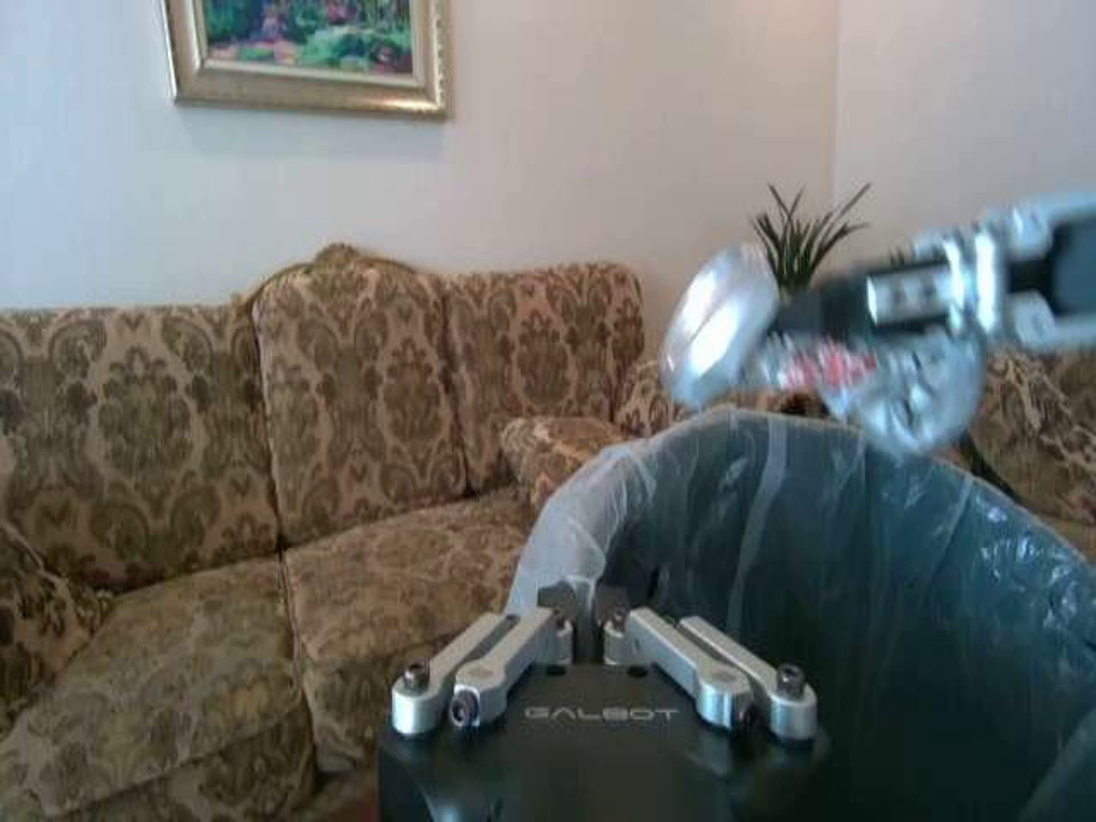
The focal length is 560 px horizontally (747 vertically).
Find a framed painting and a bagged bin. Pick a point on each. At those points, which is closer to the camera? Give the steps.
Framed painting: at (329, 55), depth ≈ 172.1 cm
Bagged bin: at (934, 612), depth ≈ 28.4 cm
Comparison: 28.4 < 172.1
Closer to the camera: bagged bin
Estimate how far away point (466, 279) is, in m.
1.77
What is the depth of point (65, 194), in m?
1.45
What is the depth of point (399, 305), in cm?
163.1
